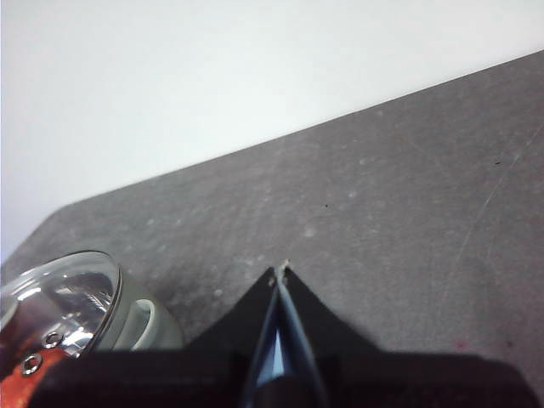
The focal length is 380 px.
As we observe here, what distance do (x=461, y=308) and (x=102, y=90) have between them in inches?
31.04

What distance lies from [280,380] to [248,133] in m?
0.777

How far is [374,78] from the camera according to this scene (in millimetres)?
726

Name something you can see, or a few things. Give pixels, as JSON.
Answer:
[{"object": "steamer", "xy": [146, 321]}]

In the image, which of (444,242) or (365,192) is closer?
(444,242)

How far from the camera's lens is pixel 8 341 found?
0.388m

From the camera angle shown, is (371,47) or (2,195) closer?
(371,47)

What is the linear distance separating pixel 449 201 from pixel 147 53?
0.621 metres

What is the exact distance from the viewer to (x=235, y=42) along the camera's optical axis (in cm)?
72.3

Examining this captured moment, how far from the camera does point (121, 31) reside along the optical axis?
735 millimetres

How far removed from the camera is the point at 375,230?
0.475 m

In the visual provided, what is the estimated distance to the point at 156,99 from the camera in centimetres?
81.5

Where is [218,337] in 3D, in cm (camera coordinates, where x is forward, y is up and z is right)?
(8.2, -2.9, -1.3)

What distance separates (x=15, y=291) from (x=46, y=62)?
0.566 m

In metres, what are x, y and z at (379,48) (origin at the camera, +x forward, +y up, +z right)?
(0.691, 0.279, 0.181)

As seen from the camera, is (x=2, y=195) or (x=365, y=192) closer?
(x=365, y=192)

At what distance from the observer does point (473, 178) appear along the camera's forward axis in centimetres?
47.5

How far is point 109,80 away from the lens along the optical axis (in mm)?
800
